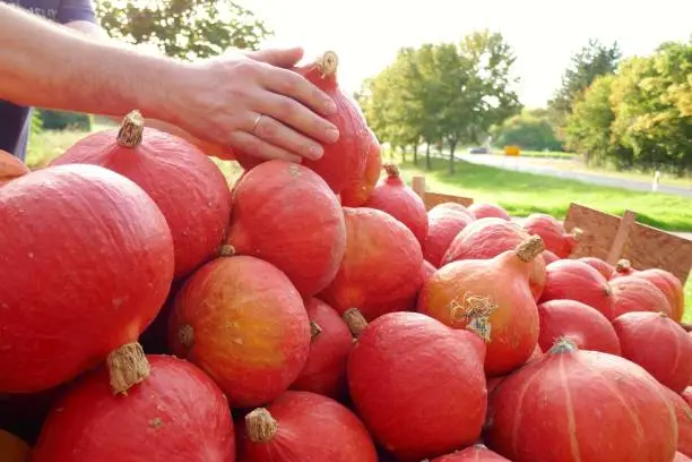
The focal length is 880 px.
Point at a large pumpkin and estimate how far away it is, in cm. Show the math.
Location: (165, 184)
Edge pixels: (109, 129), (222, 236)
Size in the image = √((222 - 109)² + (236 - 129)²) = 156 px
Physical size ≈ 16.0 cm
Distance from the camera = focal length × physical size / size in the image = 880 × 16.0 / 156 = 90.3 cm
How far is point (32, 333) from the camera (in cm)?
80.3
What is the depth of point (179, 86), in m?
1.026
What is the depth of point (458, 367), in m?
0.921
